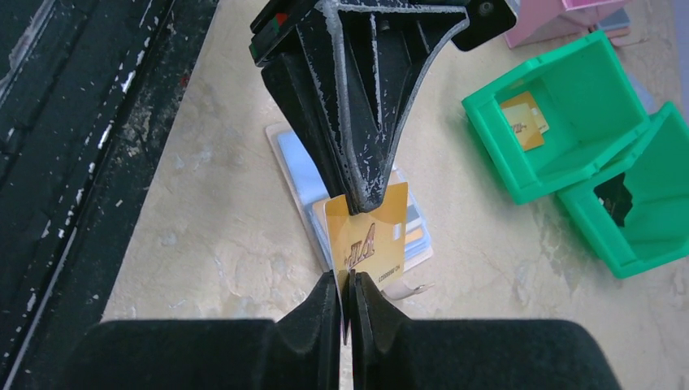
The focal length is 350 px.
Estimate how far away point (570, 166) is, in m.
0.354
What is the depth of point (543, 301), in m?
0.375
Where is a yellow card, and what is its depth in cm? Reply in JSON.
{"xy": [517, 113], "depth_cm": 41.1}
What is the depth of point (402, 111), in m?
0.160
